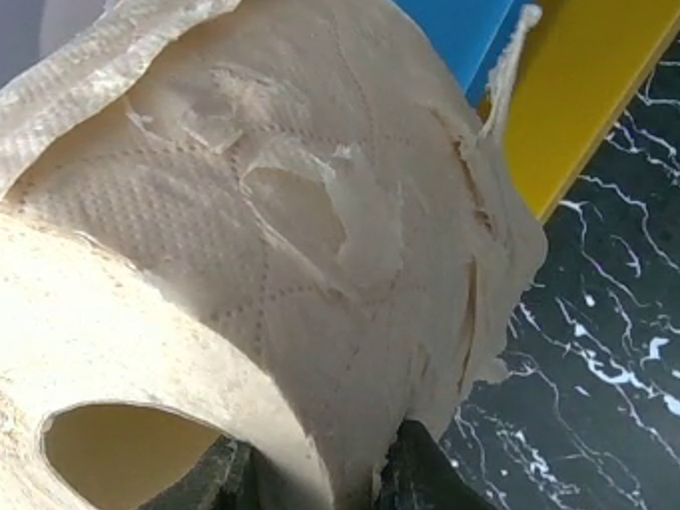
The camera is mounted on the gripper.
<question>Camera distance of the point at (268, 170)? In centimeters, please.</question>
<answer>Approximately 11.5 centimeters</answer>
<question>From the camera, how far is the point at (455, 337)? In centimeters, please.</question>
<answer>Approximately 14.6 centimeters</answer>
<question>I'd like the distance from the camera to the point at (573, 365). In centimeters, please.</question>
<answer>Approximately 47.8 centimeters</answer>
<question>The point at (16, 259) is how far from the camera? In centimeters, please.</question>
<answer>Approximately 10.3 centimeters</answer>
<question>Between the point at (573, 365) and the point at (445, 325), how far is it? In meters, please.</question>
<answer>Approximately 0.364 meters</answer>
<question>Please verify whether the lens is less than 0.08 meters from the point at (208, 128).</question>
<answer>No</answer>
